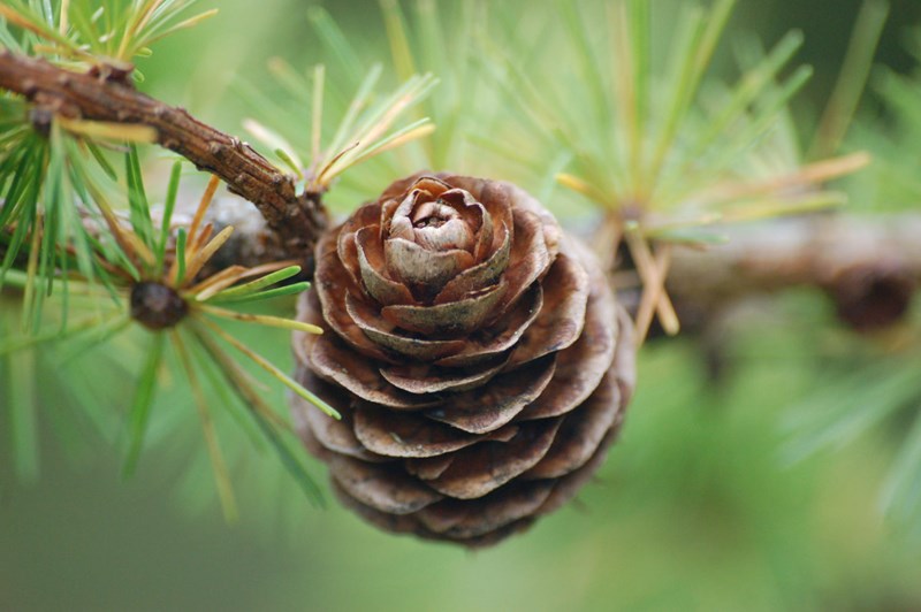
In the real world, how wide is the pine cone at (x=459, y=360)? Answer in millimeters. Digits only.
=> 24
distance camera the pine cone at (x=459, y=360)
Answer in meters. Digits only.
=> 0.093
